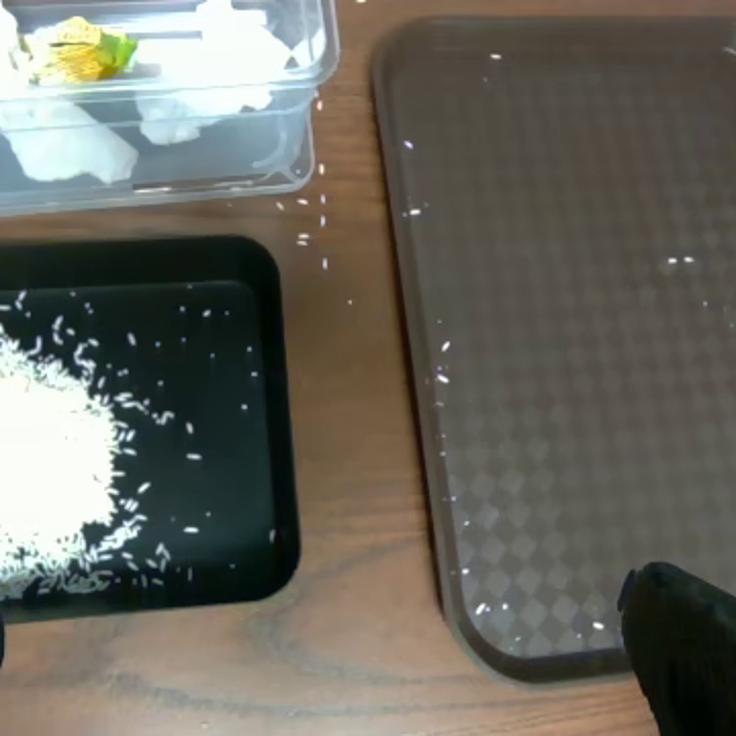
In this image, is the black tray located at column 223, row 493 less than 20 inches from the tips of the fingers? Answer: Yes
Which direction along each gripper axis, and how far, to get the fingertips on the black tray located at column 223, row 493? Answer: 1.7 inches to the left / 5.7 inches down / 8.6 inches forward
